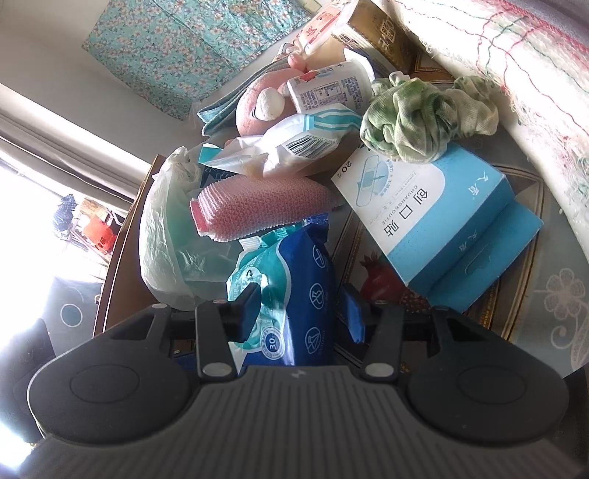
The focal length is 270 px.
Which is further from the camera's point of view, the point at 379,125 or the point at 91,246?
the point at 91,246

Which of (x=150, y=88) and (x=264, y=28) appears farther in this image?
(x=150, y=88)

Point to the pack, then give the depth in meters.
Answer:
(294, 294), 0.126 meters

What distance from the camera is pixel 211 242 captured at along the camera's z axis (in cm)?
25.0

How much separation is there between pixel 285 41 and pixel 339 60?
1646 mm

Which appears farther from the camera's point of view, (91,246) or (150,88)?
(91,246)

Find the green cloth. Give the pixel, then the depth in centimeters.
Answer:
[412,118], 11.3 centimeters

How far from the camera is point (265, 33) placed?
1467 mm

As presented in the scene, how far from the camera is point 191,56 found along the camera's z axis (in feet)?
4.990

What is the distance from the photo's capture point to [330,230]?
21.2 centimetres

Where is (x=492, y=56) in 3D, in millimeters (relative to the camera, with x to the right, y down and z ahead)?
(91, -79, 86)

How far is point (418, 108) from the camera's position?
0.112 meters

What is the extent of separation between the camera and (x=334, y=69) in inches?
7.59

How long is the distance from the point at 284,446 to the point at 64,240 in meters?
2.851

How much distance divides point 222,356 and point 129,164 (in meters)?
1.850

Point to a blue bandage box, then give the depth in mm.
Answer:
(441, 220), 115 mm

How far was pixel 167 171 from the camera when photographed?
0.925ft

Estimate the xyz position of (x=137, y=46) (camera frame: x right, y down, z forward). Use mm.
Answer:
(-1115, -1234, 1371)

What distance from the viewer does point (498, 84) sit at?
0.092 metres

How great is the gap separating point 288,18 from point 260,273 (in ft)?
5.962
